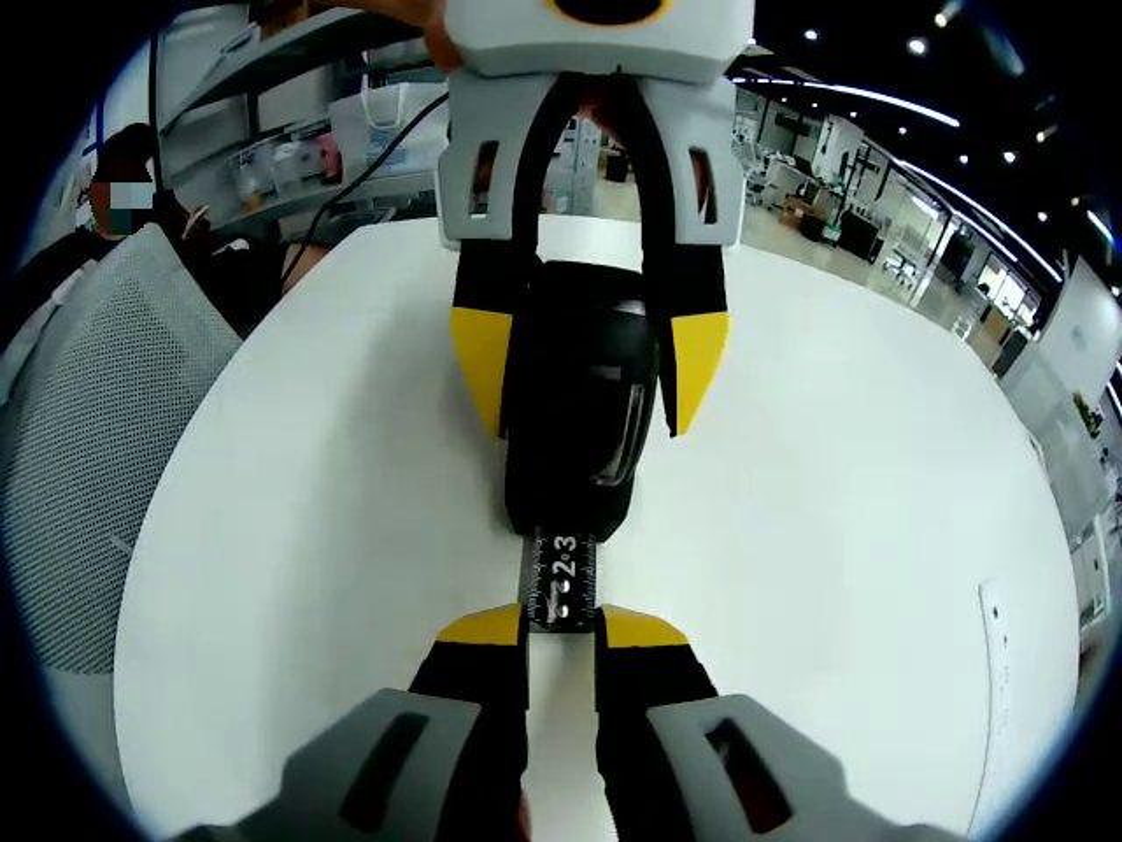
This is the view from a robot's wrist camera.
[request] Tell me if the tape measure at 563,560 is wider than 10 mm. (yes/no)
[reply] Yes.
[request] Work out how far the tape measure at 563,560 is from the camera's viewpoint. Use millimetres. Leave out the unit.
[reply] 124
